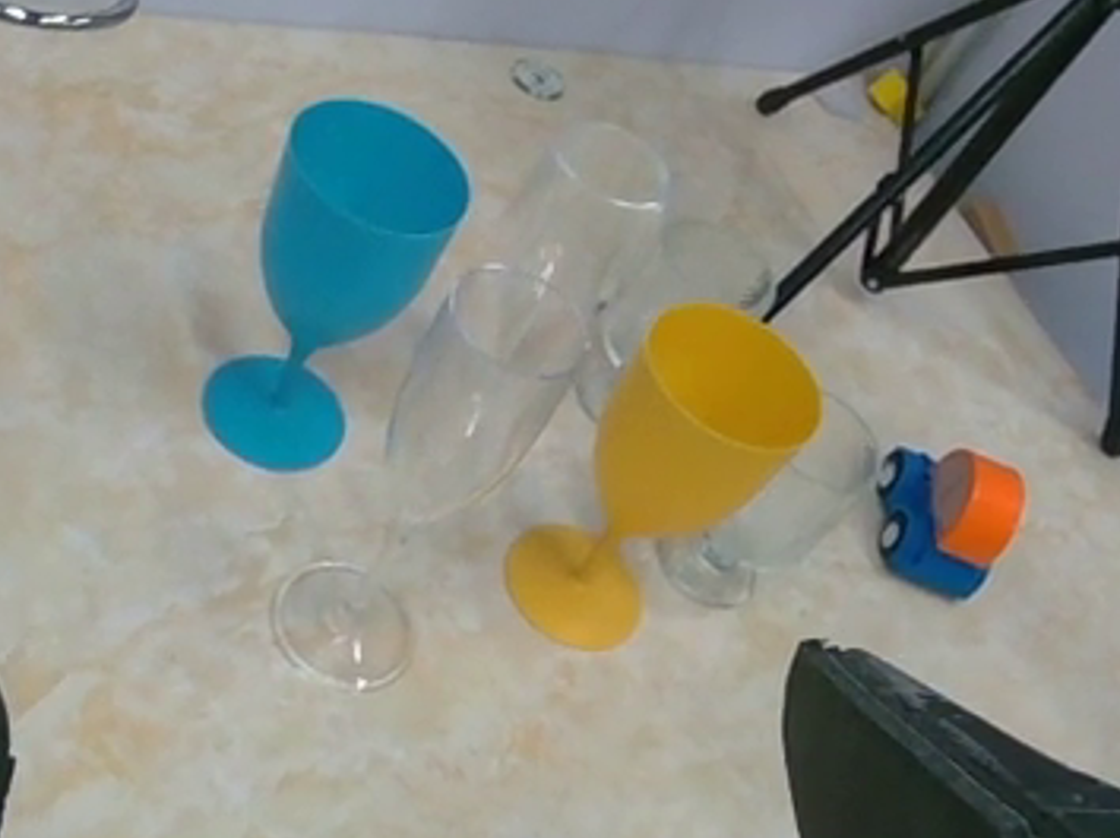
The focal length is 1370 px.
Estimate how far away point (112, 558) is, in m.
0.617
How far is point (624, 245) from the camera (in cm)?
61.9
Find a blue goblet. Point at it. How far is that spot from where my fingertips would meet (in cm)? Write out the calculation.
Where the fingertips would meet: at (414, 684), depth ≈ 14.9 cm
Blue goblet: at (330, 219), depth ≈ 55.7 cm
Forward = object depth − fingertip depth = 55.7 − 14.9 = 40.8 cm
Right of the fingertips ≈ -3.4 cm
Down from the fingertips ≈ -13.6 cm
Distance = √(forward² + right² + down²) = √(40.8² + (-3.4)² + (-13.6)²) = 43.1 cm
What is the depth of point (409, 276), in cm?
58.5
